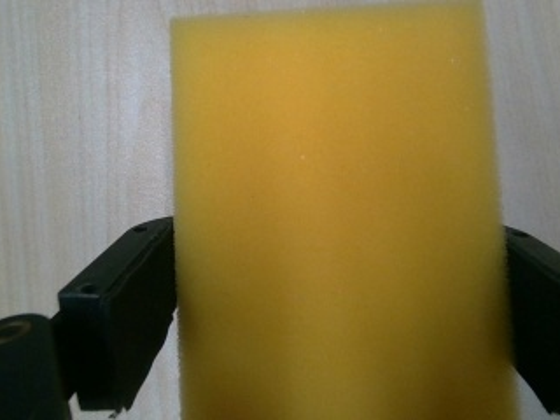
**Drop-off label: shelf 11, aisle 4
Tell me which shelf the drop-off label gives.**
Shelf 11

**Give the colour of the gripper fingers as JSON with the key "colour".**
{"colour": "black"}

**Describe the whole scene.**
A yellow rectangular sponge fills most of the view, with a black gripper finger on either side of it. Behind it is a pale surface with a light wood grain.

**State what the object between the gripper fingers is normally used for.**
Cleaning and wiping surfaces

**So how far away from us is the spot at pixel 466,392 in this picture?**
Around 7.0 cm

